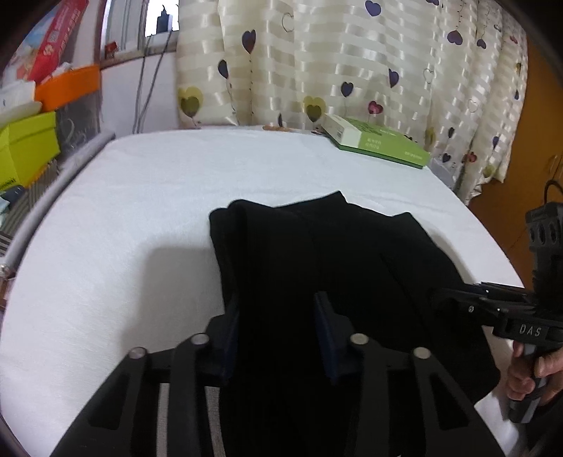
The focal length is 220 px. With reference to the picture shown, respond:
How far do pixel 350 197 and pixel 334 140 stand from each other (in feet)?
0.677

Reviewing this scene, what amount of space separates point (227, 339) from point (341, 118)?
1.627 ft

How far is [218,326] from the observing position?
0.086 m

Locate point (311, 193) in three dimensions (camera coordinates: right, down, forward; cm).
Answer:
(3.9, -5.7, 25.1)

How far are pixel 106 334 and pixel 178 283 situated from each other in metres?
0.070

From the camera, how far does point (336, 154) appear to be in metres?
0.362

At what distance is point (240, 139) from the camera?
34.7 cm

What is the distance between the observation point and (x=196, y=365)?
0.062m

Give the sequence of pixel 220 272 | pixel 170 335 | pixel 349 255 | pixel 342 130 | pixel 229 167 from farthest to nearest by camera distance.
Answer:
pixel 342 130 → pixel 229 167 → pixel 349 255 → pixel 220 272 → pixel 170 335

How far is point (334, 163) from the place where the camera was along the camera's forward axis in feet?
1.075

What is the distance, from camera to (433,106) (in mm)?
481

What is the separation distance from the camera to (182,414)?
40mm

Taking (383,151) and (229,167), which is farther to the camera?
(383,151)

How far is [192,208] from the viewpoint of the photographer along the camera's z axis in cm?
20.4

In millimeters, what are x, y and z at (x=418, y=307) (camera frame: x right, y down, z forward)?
(111, 51, 138)

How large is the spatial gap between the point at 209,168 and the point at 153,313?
200 mm

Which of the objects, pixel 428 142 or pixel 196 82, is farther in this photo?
pixel 428 142

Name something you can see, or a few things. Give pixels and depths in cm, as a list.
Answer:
- white bed (140, 197): 20.6 cm
- black pants (317, 267): 15.1 cm
